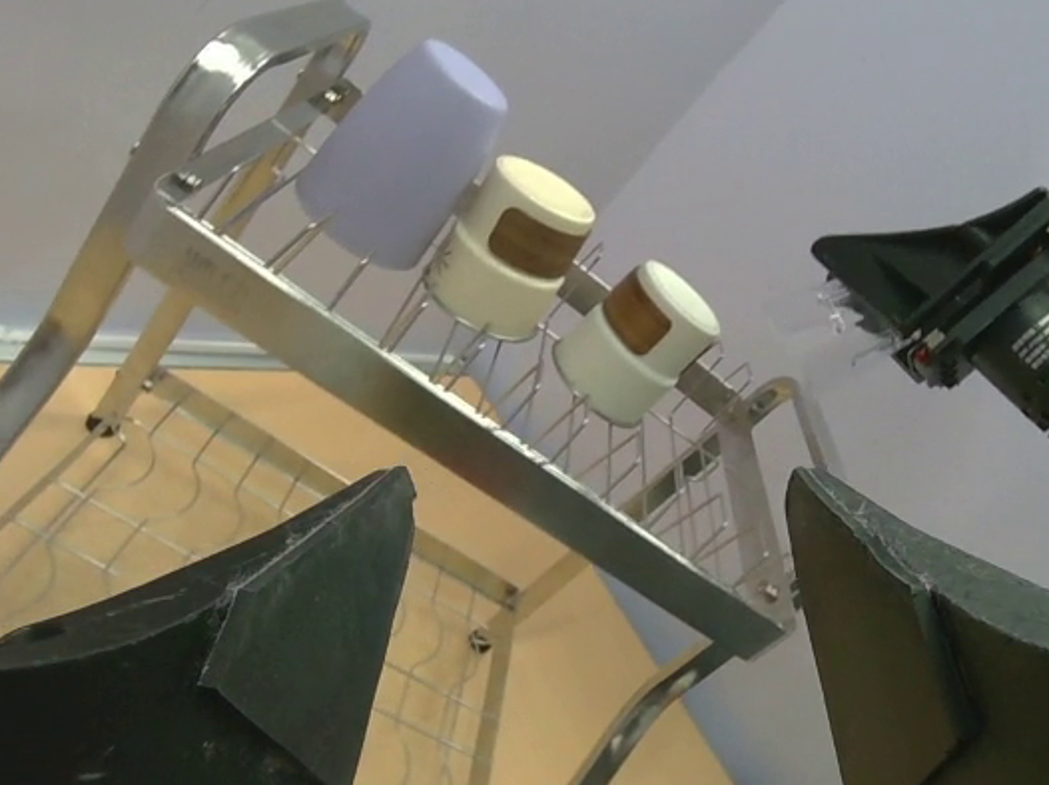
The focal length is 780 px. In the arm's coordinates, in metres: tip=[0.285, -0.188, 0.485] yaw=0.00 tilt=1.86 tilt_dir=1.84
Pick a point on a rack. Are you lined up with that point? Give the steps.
Rack: at (485, 427)
Where the gripper would land if lowered straight down: below the picture
Gap right in the picture ≈ 0.013 m
Gap up in the picture ≈ 0.167 m
Picture right, in the arm's axes = (cos(yaw), sin(yaw)) = (cos(0.00), sin(0.00)) = (1.000, 0.000)
Picture up, in the arm's axes = (-sin(yaw), cos(yaw)) = (0.000, 1.000)
Move = gap right × picture right + gap up × picture up = 0.013 × (1.000, 0.000) + 0.167 × (0.000, 1.000) = (0.013, 0.167) m
Goal = tip + move = (0.285, -0.188) + (0.013, 0.167) = (0.298, -0.021) m
Length of the move = √(0.013² + 0.167²) = 0.168 m
Lined up (within 0.02 m)? 0.168 ≥ 0.02, so no
